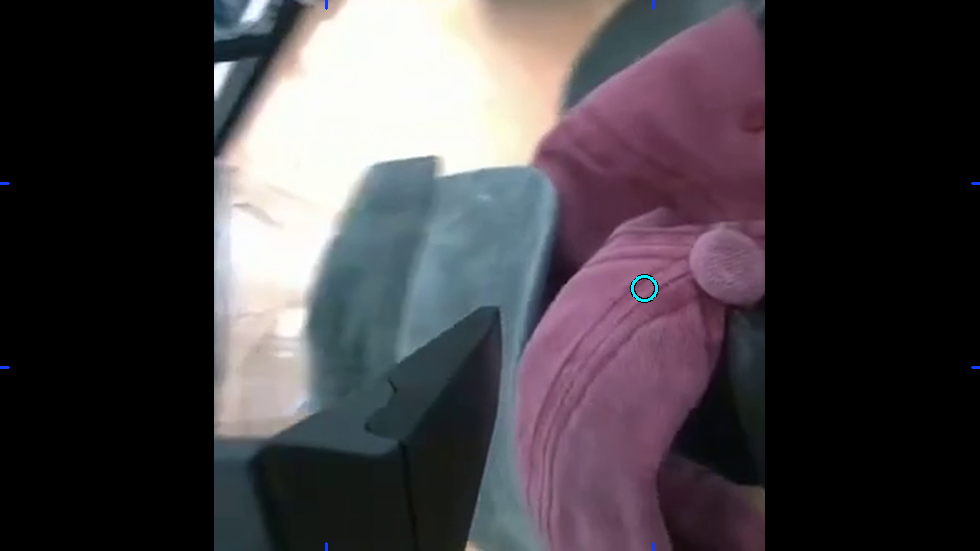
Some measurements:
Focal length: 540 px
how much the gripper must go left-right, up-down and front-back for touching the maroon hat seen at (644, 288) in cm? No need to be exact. right by 1 centimeter, then up by 1 centimeter, then forward by 1 centimeter
